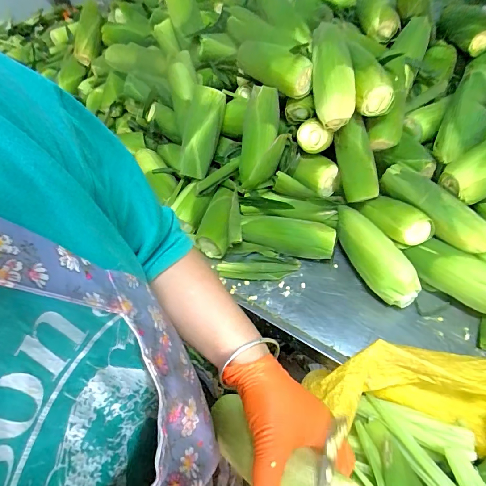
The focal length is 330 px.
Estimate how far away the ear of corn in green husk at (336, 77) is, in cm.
61.5
